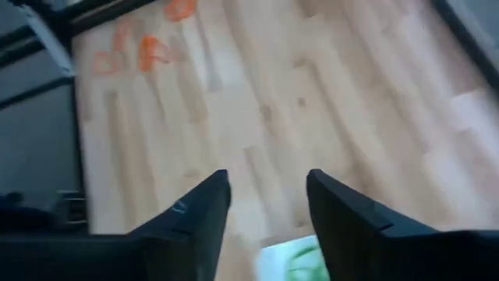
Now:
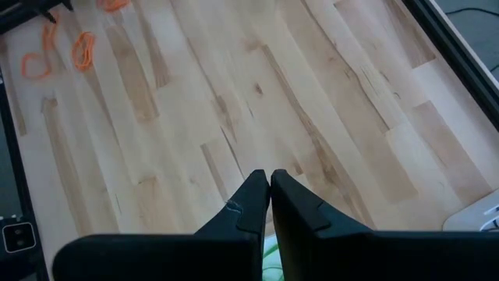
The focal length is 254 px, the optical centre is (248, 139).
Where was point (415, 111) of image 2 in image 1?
[455, 137]
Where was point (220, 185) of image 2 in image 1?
[259, 186]
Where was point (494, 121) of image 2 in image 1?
out of view
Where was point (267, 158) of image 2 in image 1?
[305, 167]
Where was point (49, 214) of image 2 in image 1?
[100, 194]
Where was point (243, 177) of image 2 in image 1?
[281, 182]
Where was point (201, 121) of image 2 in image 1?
[246, 126]
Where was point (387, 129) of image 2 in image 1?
[427, 150]
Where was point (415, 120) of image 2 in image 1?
[454, 146]
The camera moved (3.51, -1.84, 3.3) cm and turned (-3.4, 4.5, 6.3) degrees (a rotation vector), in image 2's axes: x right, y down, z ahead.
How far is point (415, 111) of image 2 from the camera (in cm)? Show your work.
Match in image 1: (455, 137)
Lens distortion: small
Corrected for the turn = (455, 137) rotated by (3.4, -4.5, -6.3) degrees = (422, 102)
Parallax in y = 102 − 111 = -9 px, too small to triangulate
Estimated depth ≈ 38.0 cm
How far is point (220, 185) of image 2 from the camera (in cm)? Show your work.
Match in image 1: (259, 186)
Lens distortion: small
Corrected for the turn = (259, 186) rotated by (3.4, -4.5, -6.3) degrees = (243, 170)
Parallax in x = 243 − 220 = 23 px
Pixels from centre = 243 − 248 = -5 px
Depth = (focal length × move right − pixels from centre × move ahead) / parallax = (254 × 3.51 − (-5) × 3.3) / 23 = (891.54 − (-16.5)) / 23 = 908.04 / 23 = 39.5 cm
